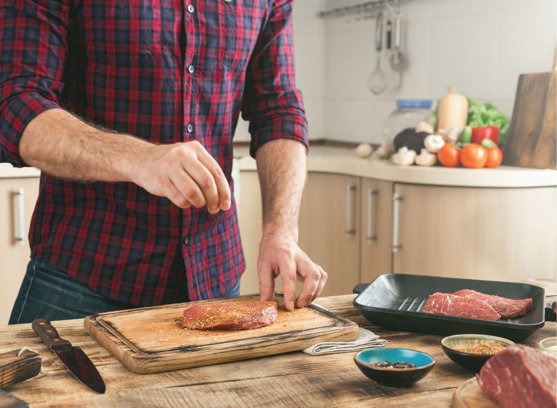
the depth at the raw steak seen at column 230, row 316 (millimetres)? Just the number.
1511

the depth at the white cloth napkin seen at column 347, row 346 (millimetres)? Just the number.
1457

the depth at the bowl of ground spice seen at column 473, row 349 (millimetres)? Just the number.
1381

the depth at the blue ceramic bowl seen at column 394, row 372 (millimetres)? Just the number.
1284

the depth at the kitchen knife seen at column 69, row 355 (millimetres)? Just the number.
1386

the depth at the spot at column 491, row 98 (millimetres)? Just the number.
3133

